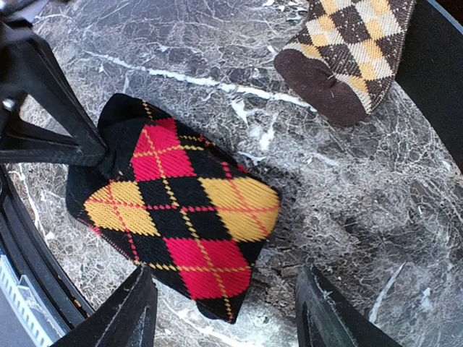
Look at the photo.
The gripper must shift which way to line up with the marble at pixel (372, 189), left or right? right
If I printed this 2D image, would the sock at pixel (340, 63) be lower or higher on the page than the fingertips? higher
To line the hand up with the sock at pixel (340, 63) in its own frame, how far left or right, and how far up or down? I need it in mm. right by 79 / up by 92
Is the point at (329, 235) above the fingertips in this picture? yes
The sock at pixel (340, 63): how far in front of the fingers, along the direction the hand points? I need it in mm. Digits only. 104
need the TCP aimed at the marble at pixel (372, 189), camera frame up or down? up
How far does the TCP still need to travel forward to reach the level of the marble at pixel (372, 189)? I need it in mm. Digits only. 58
